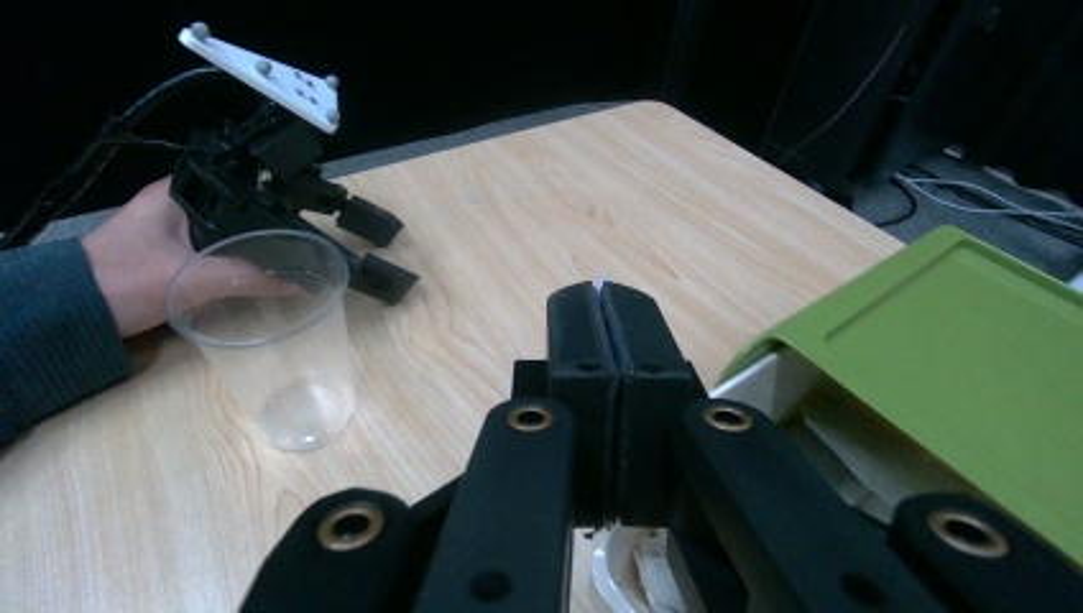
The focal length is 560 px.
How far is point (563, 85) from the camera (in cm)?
146.0
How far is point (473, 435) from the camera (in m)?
0.290
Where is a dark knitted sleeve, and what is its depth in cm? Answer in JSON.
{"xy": [62, 346], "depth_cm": 26.0}
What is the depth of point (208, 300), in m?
0.241
